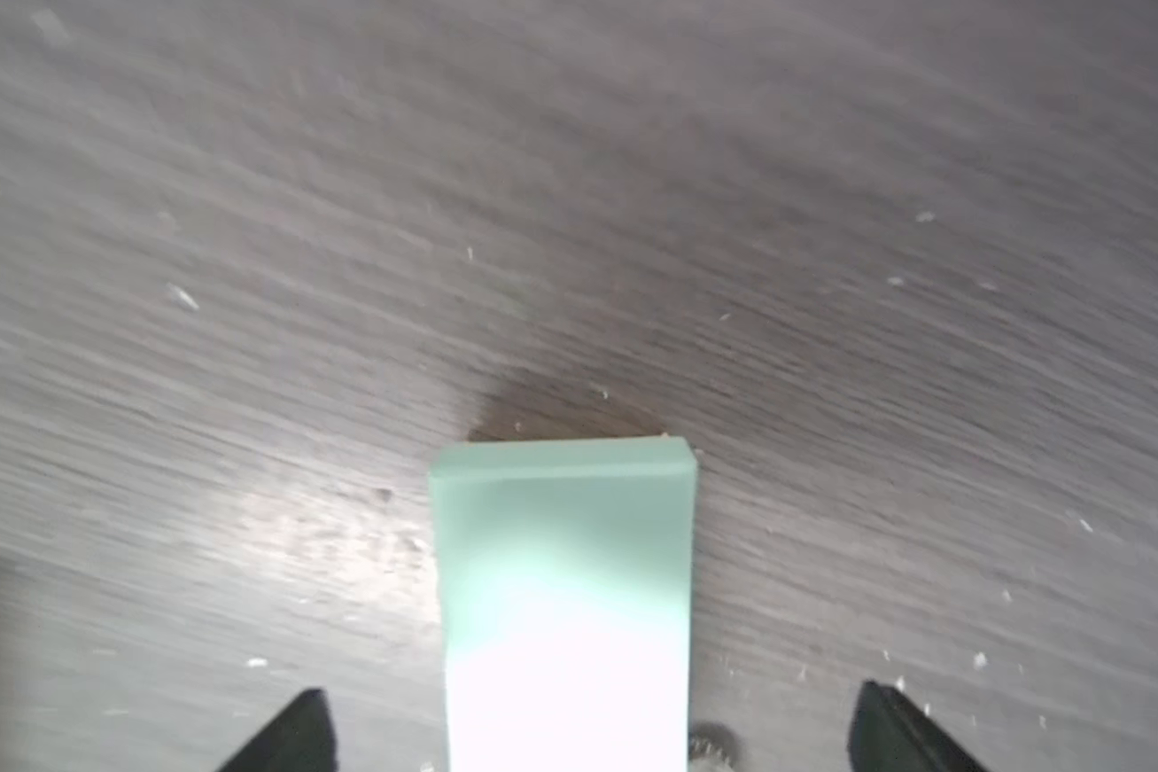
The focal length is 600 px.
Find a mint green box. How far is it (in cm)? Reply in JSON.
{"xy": [564, 519], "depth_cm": 11.3}
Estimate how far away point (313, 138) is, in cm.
12.5
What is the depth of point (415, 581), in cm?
14.4
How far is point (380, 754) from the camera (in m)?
0.152
